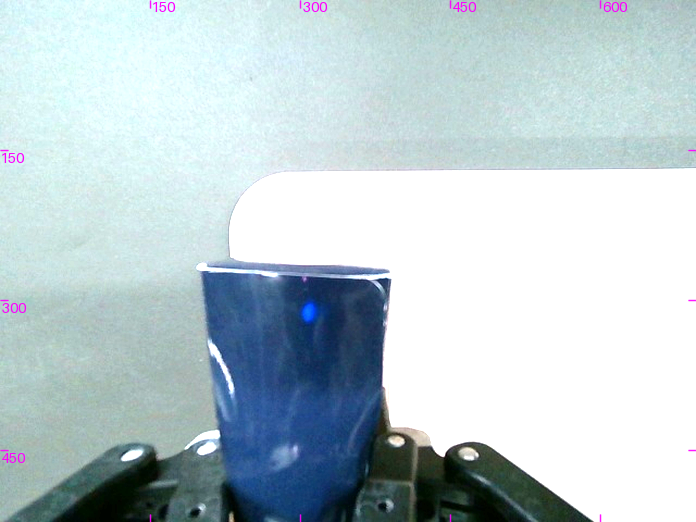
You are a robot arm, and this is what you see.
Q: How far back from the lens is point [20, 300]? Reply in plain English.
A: That's 257mm.
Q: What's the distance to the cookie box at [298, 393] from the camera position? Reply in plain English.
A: About 94mm.
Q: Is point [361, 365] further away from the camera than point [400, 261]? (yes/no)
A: No.
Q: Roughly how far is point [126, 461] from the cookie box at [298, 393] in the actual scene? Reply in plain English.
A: My estimate is 52mm.
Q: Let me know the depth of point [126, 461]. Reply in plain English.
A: Roughly 107mm.
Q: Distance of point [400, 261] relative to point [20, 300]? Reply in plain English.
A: That's roughly 233mm.
